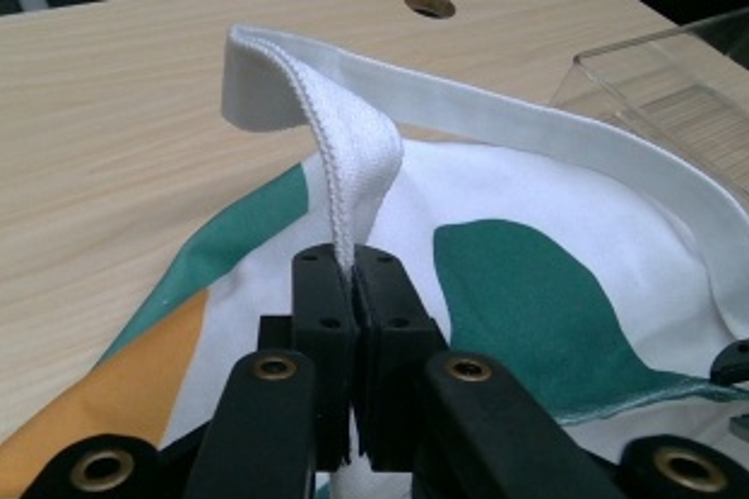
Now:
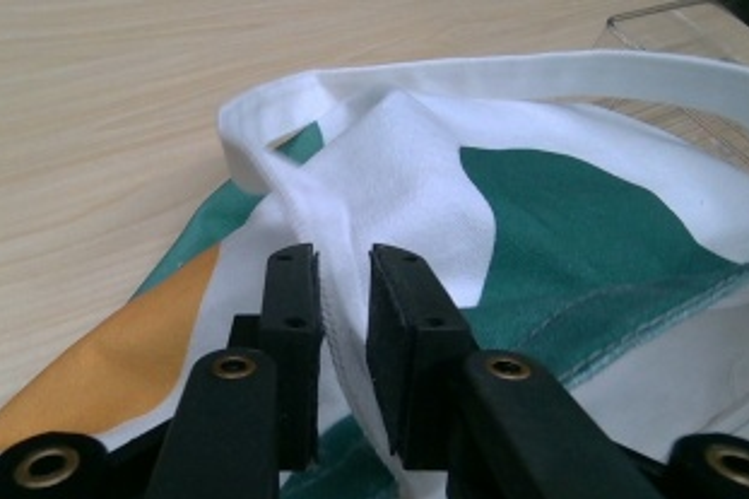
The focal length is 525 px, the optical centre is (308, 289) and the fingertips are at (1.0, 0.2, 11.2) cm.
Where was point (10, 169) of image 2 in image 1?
[5, 213]
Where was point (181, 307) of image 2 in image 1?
[180, 339]
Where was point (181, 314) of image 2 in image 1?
[180, 346]
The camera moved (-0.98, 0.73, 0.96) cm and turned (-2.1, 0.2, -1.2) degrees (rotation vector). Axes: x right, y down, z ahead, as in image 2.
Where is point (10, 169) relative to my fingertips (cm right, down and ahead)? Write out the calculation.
Match in image 1: (5, 213)
Lens distortion: small
With the camera's turn undone = (5, 213) rotated by (2.1, -0.2, 1.2) degrees = (3, 187)
Disparity in y = 187 - 169 = 18 px
Pixels from centre = 187 - 289 = -102 px
Depth = (focal length * move down - pixels from centre * move ahead) / disparity = (525 * 0.73 - (-102) * 0.96) / 18 = (383.25 - (-97.92)) / 18 = 481.17 / 18 = 26.7 cm
Right of the camera = (x - centre x) * depth / focal length = (10 - 308) * 26.7 / 525 = -15.2 cm
Down from the camera = (y - centre y) * depth / focal length = (169 - 289) * 26.7 / 525 = -6.1 cm
From the fingertips = (right, down, depth) - fingertips = (-15.2, -6.1, 26.7) - (1.0, 0.2, 11.2) = (-16.2, -6.3, 15.5) cm
Is that point where the fingertips would close? no
